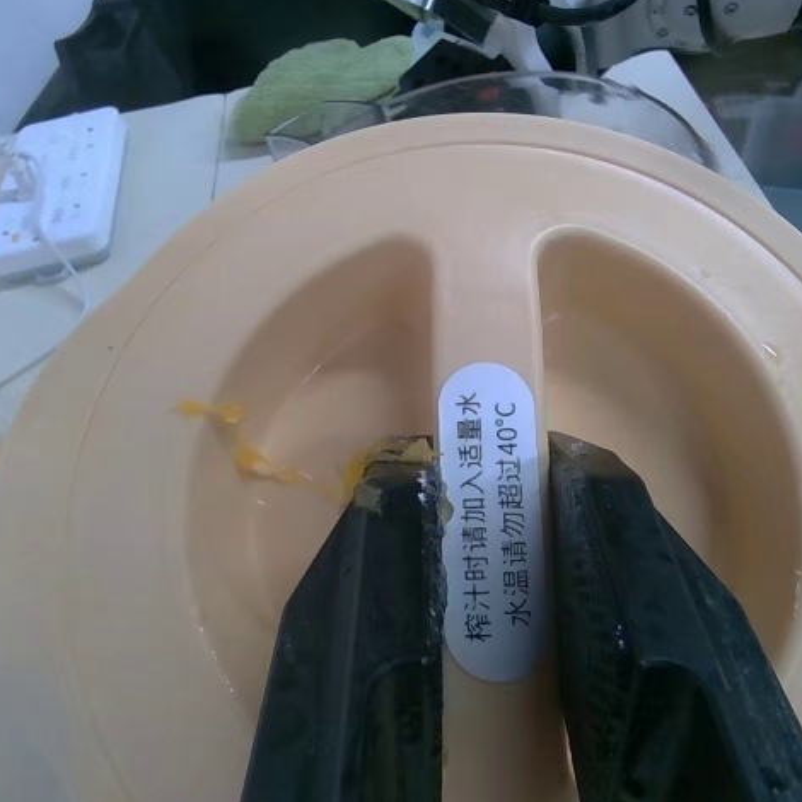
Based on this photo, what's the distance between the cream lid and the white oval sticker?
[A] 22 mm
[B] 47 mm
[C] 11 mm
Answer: [B]
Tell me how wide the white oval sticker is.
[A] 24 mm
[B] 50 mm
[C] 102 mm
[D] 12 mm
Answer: [D]
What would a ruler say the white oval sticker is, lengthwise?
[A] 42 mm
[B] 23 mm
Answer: [A]
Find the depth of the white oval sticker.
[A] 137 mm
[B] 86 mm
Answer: [B]
